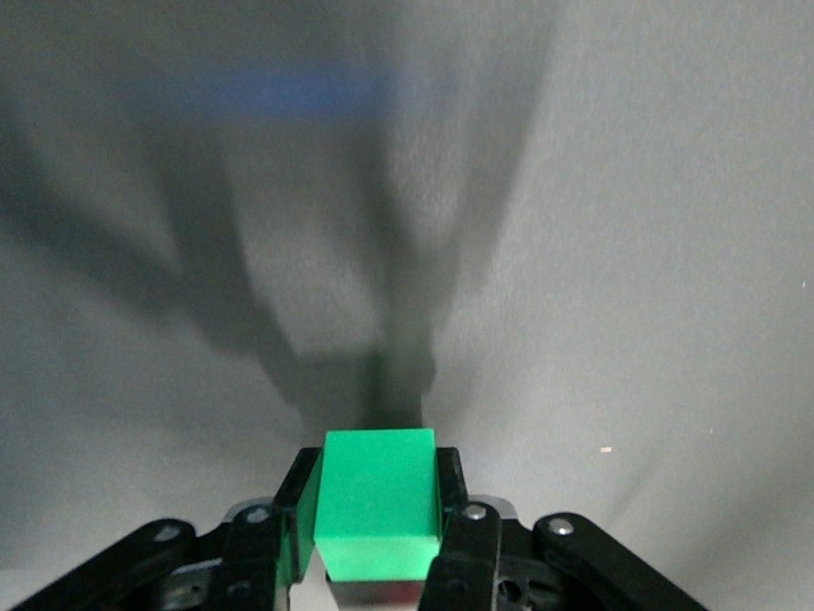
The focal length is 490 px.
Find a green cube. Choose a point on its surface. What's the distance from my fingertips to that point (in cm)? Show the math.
Where the fingertips would meet: at (380, 497), depth ~ 16.4 cm
Green cube: at (377, 533), depth ~ 12.8 cm
Ahead = object depth - fingertip depth = 12.8 - 16.4 = -3.6 cm
Right of the fingertips ~ 0.1 cm
Down from the fingertips ~ -0.4 cm
Distance = sqrt(ahead**2 + right**2 + down**2) = sqrt((-3.6)**2 + 0.1**2 + (-0.4)**2) = 3.6 cm
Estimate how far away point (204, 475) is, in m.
0.192
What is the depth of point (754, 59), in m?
0.108
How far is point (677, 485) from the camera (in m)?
0.225
